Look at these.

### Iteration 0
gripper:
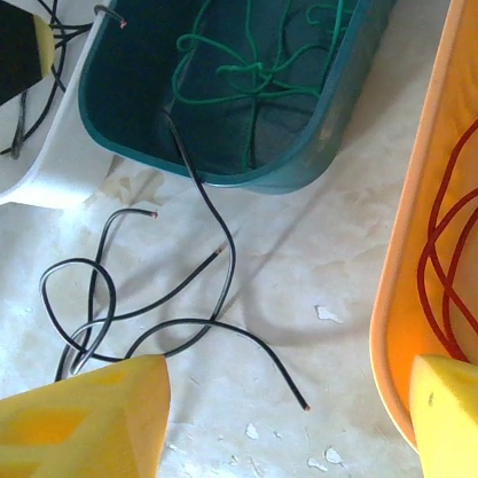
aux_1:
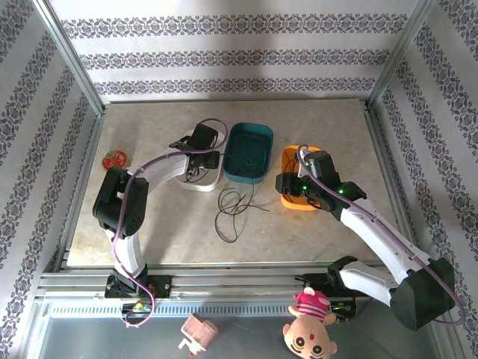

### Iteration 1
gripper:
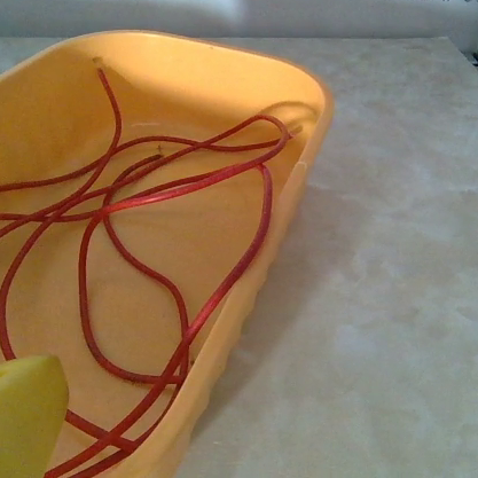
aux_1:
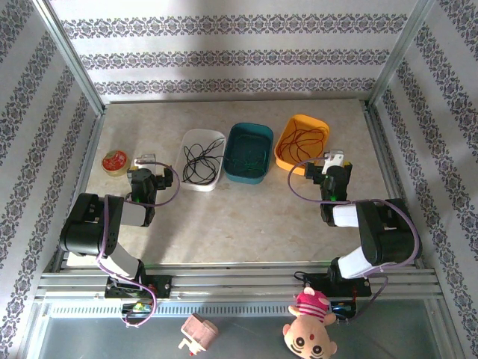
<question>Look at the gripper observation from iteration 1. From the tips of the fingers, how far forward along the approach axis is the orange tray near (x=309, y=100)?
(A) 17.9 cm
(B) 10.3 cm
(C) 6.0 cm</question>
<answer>(A)</answer>
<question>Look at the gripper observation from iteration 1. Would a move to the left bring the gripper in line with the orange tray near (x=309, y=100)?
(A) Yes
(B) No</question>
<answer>(B)</answer>
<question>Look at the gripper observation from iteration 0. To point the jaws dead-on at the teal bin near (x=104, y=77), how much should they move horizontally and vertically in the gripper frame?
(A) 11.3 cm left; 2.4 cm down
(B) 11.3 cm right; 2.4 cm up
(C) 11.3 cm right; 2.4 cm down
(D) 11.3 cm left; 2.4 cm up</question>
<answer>(D)</answer>
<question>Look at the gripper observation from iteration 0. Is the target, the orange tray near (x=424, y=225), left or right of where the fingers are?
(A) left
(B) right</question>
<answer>(B)</answer>
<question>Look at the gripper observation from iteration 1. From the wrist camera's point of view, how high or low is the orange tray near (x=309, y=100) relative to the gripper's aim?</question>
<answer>1.8 cm up.</answer>
